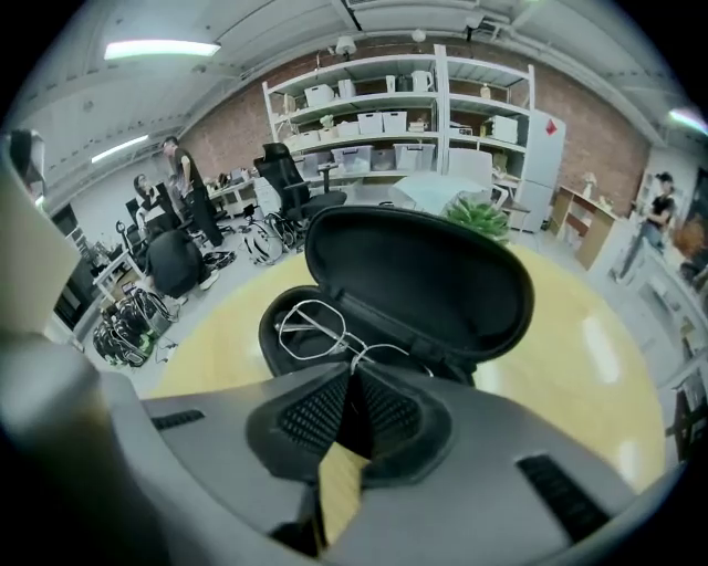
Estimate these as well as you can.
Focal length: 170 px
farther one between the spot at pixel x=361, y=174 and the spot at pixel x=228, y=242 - the spot at pixel x=228, y=242
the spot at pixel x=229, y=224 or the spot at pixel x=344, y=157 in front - the spot at pixel x=344, y=157
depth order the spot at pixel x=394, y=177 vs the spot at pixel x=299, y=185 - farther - the spot at pixel x=394, y=177
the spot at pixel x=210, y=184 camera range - 8 feet
